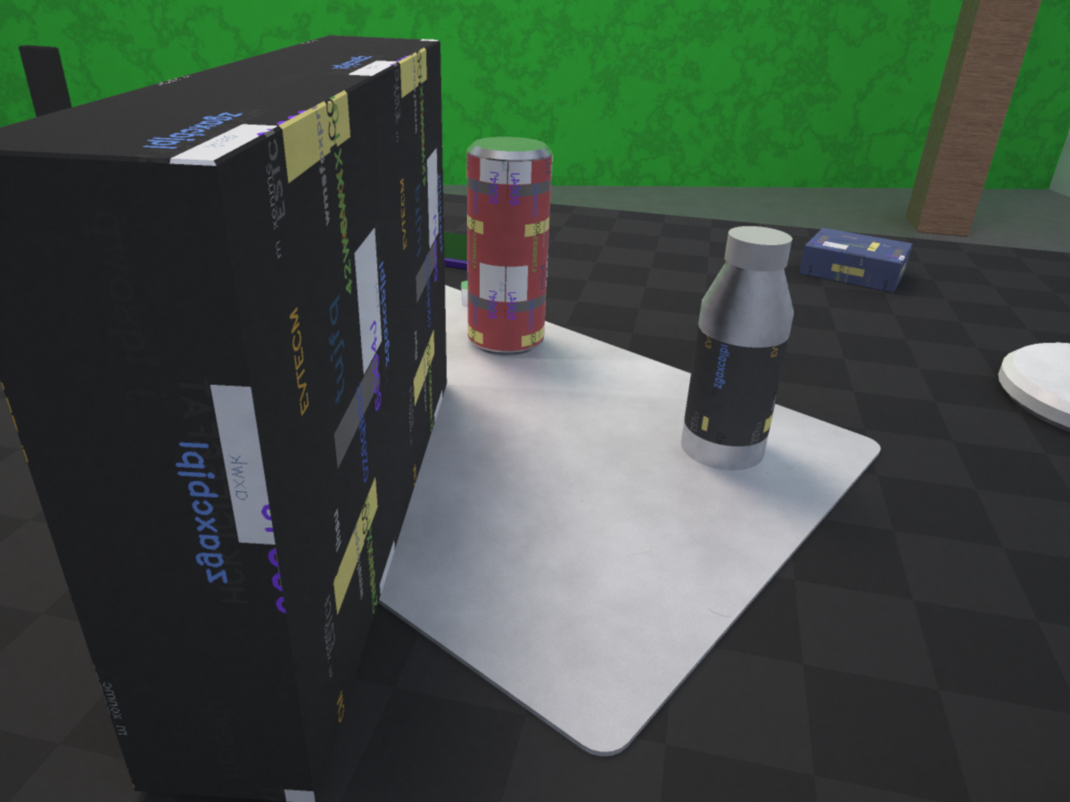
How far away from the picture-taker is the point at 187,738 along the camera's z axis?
0.768ft

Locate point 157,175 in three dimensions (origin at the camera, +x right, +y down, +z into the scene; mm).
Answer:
(-73, -44, 153)

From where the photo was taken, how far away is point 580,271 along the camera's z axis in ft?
2.274

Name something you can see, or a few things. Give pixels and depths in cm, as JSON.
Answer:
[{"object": "box", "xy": [856, 259], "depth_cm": 67.8}, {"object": "can", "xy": [507, 242], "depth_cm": 49.2}]

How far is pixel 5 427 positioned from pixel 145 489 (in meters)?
0.316

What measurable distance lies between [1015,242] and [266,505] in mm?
3715

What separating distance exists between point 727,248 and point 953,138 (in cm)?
328.8

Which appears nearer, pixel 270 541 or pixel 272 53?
pixel 270 541

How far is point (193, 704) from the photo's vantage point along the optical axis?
0.227m

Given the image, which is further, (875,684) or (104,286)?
(875,684)

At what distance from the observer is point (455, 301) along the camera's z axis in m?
0.615

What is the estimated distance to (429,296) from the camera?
0.408 m

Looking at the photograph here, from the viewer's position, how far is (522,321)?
52.1 centimetres

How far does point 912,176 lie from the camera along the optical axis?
13.060 feet

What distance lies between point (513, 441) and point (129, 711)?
0.243m

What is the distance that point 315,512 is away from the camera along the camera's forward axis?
0.751 feet

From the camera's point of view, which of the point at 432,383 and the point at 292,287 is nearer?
the point at 292,287

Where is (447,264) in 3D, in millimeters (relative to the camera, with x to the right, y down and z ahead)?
(-76, -119, 687)
